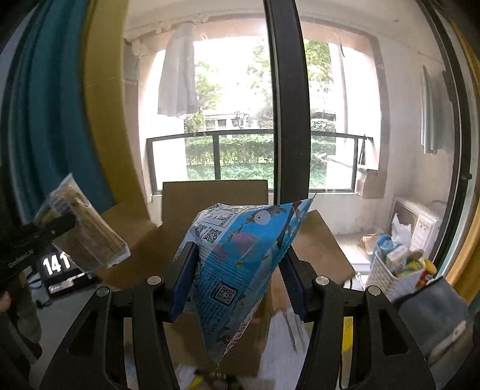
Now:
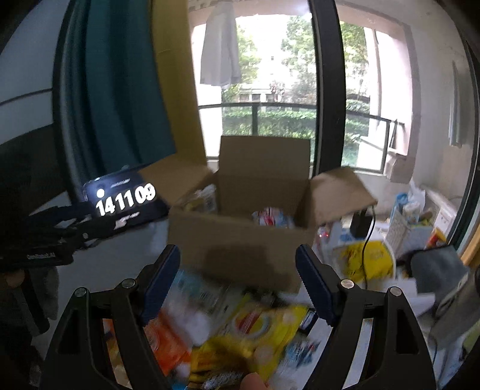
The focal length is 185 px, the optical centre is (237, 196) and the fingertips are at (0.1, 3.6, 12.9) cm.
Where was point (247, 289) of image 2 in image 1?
[198, 372]
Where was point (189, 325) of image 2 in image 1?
out of view
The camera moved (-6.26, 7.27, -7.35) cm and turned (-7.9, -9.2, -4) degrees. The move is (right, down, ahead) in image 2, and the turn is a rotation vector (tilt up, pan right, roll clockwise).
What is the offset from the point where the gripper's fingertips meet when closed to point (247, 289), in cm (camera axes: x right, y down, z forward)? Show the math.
In image 1: (198, 372)
Lens distortion: too large to triangulate
Depth ≈ 30.7 cm
Right of the camera ≈ 1.9 cm
Down from the camera ≈ 17.0 cm
Offset = (right, down, depth) − fingertips = (1.9, 17.0, 30.7) − (0.1, 3.6, 12.9) = (1.8, 13.4, 17.8) cm
Would closing now pinch that exact spot? no
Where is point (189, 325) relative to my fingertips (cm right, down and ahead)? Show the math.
In image 1: out of view, so can't triangulate
Depth ≈ 24.7 cm
Right of the camera ≈ -8.1 cm
Down from the camera ≈ 21.6 cm
Offset = (right, down, depth) − fingertips = (-8.1, 21.6, 24.7) − (0.1, 3.6, 12.9) = (-8.2, 18.0, 11.8) cm
Would closing now pinch that exact spot? no
